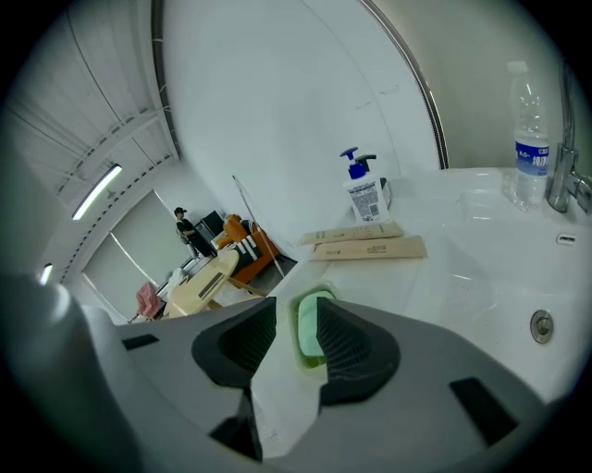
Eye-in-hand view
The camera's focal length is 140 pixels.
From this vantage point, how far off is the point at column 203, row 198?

2.97m

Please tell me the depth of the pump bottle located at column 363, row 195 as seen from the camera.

0.25m

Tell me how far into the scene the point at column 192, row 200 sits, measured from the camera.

2.90m

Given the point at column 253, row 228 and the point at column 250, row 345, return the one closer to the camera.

The point at column 250, row 345

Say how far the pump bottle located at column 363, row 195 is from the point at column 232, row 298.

2.04m

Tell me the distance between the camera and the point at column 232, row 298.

1.72m

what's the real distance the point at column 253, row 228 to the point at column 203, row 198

2.38m

